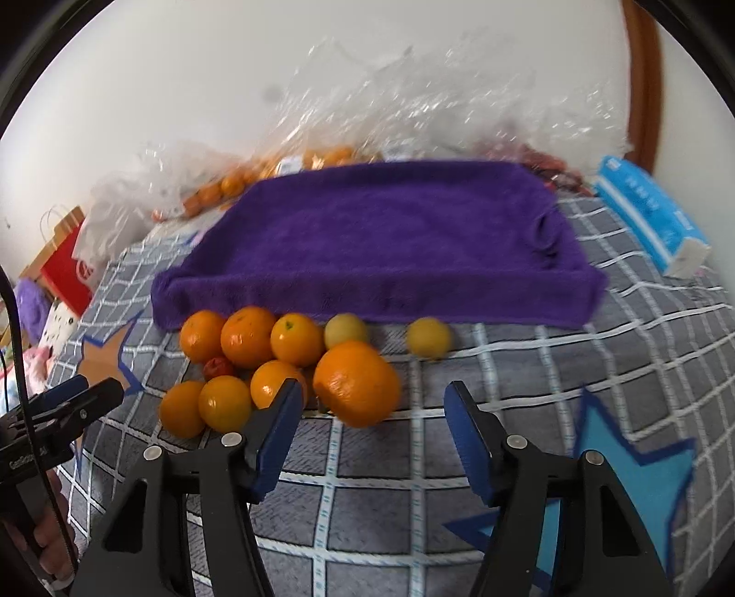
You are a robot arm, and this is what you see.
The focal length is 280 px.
Query: Taking depth into account, what's the distance between the spot at (190, 229) and the spot at (245, 520)?
Result: 42.8 centimetres
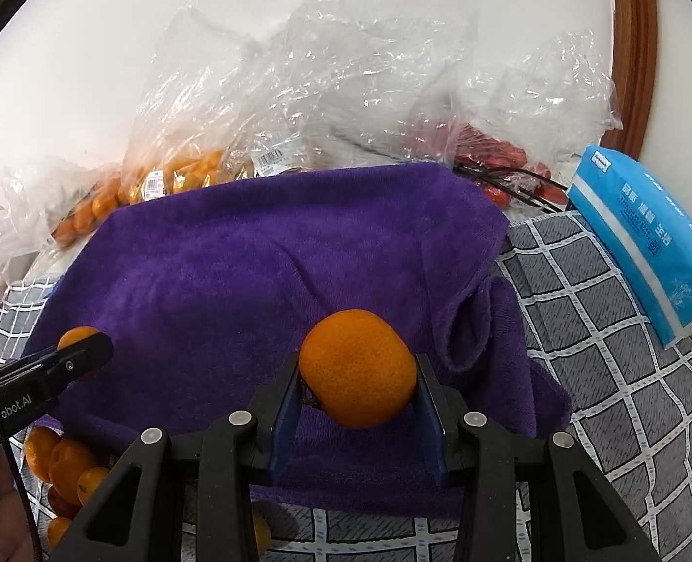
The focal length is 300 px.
Query: Taking depth into account, what's the distance between the spot at (408, 291) and the spot at (452, 221)?
Result: 5.2 centimetres
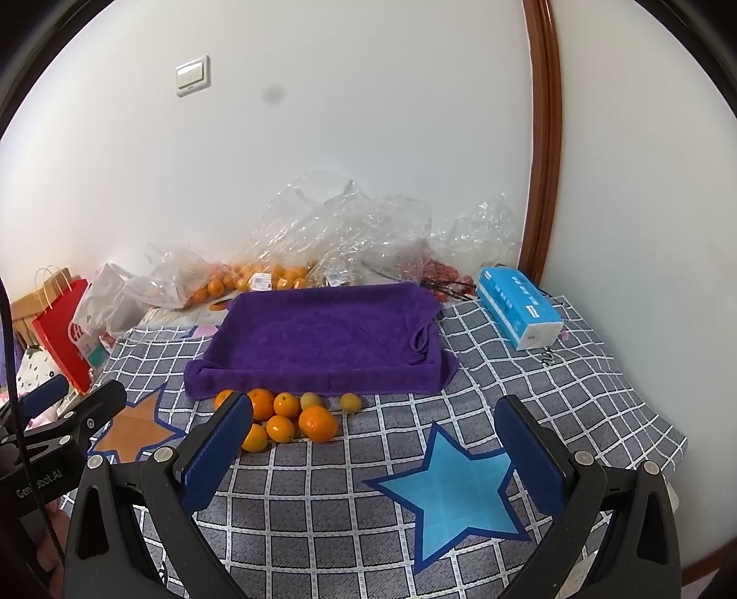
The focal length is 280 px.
Query: Taking depth into account, what's the distance between the spot at (398, 257) and the spot at (532, 260)?
Result: 40.9 centimetres
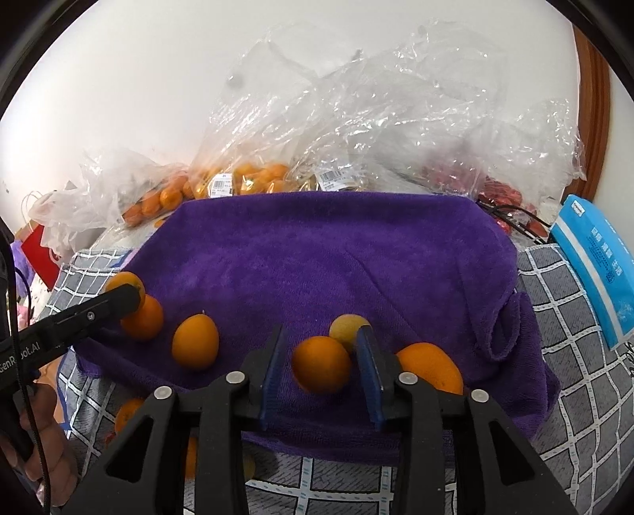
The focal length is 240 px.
Query: Taking depth into account, what's the distance between the spot at (472, 361) and the spot at (326, 468)?
Result: 10.7 centimetres
